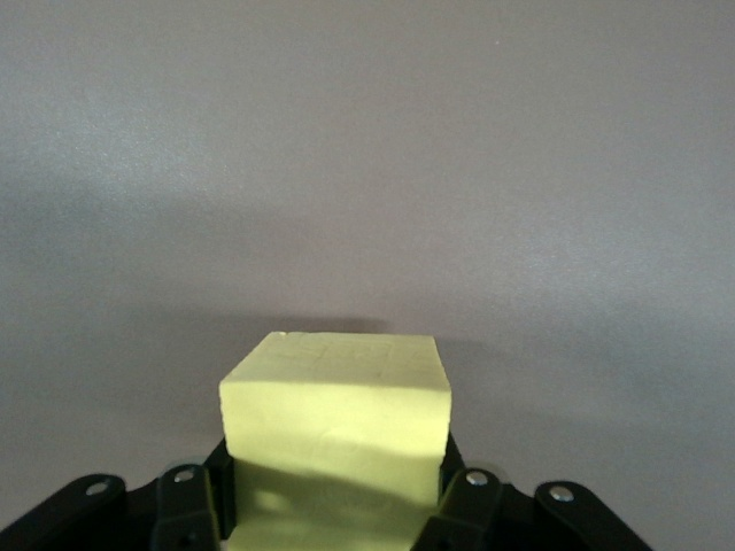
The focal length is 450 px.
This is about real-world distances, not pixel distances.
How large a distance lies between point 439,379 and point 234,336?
11.9 cm

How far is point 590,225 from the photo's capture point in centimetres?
21.0

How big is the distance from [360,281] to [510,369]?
0.276 feet

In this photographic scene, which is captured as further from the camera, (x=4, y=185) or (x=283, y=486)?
(x=4, y=185)

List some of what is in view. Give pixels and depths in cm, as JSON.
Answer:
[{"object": "yellow block", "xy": [334, 425], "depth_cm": 11.8}]

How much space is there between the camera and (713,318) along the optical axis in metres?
0.215

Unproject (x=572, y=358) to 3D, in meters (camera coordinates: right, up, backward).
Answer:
(0.098, -0.038, -0.215)

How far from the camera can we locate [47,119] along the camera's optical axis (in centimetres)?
20.1

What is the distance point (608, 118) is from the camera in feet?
0.679

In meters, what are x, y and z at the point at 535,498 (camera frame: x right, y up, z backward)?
(0.039, -0.052, -0.106)

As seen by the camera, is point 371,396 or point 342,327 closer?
point 371,396

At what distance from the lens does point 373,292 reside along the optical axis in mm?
210

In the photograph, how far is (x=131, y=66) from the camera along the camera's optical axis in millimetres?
200

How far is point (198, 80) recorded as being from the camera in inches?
7.92

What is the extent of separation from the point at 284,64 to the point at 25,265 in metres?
0.152

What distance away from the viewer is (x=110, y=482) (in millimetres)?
108

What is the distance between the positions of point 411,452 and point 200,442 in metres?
0.137
